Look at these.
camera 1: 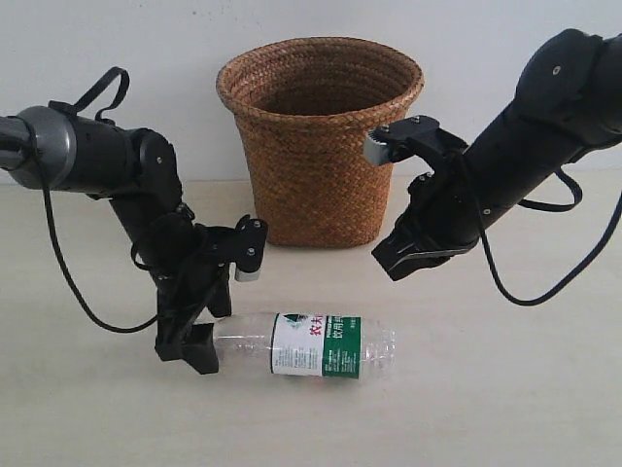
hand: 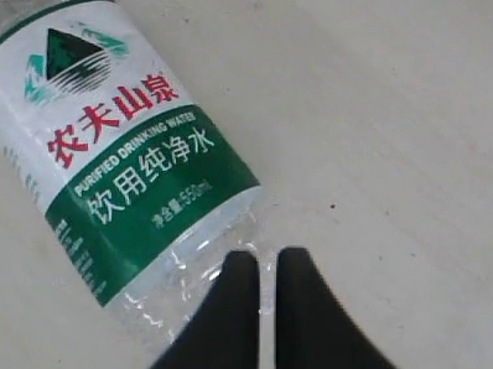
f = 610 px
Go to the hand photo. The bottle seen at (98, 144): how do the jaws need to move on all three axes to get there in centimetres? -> left: 5.1, up: 0.2, forward: 7.5
